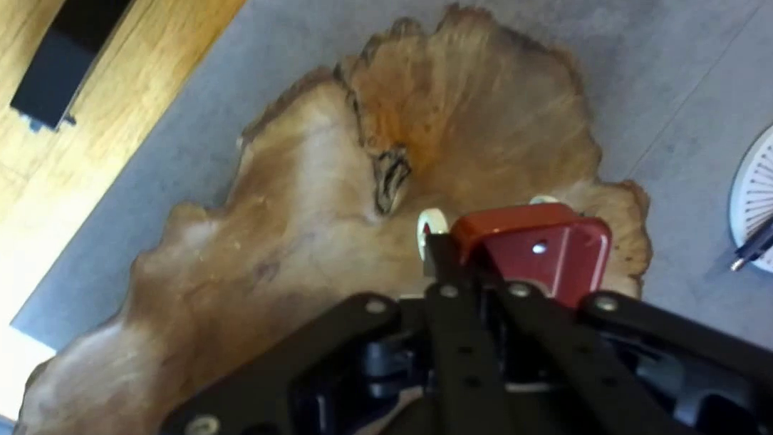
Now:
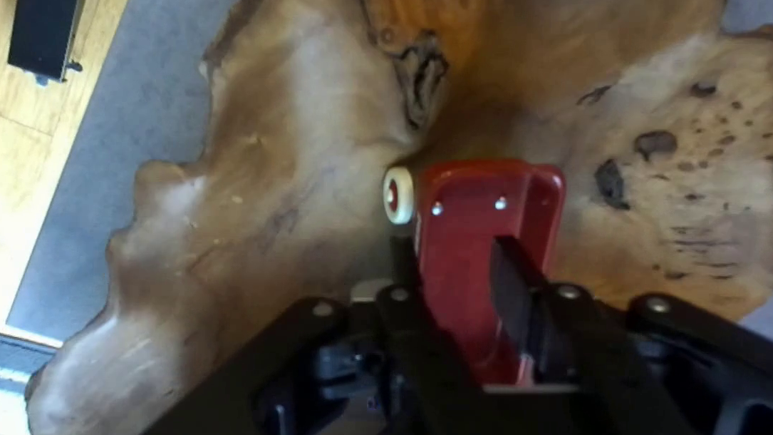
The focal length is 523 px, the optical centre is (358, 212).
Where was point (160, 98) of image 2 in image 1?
[190, 159]
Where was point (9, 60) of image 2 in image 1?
[11, 104]
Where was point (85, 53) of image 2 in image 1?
[82, 110]
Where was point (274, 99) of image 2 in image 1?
[282, 173]
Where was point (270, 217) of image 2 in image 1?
[258, 263]
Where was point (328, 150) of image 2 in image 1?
[313, 218]
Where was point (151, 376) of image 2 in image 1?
[128, 389]
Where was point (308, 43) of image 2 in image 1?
[315, 137]
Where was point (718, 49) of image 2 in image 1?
[595, 191]
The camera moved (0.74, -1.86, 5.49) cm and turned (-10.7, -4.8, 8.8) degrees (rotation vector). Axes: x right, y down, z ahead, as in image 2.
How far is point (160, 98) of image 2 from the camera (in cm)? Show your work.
In image 1: (190, 159)
Lens distortion: small
With the camera's turn undone = (190, 159) rotated by (10.7, 4.8, -8.8) degrees = (219, 84)
Shift in x = 219 - 160 = 59 px
Pixels from centre = 219 - 358 = -139 px
Depth = (focal length * move right - pixels from centre * move ahead) / shift = (523 * 0.74 - (-139) * 5.49) / 59 = (387.02 - (-763.11)) / 59 = 1150.13 / 59 = 19.5 cm
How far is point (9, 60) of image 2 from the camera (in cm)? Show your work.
In image 1: (11, 104)
Lens distortion: small
With the camera's turn undone = (11, 104) rotated by (10.7, 4.8, -8.8) degrees = (37, 58)
Shift in x = 37 - 9 = 28 px
Pixels from centre = 37 - 358 = -321 px
Depth = (focal length * move right - pixels from centre * move ahead) / shift = (523 * 0.74 - (-321) * 5.49) / 28 = (387.02 - (-1762.29)) / 28 = 2149.31 / 28 = 76.8 cm
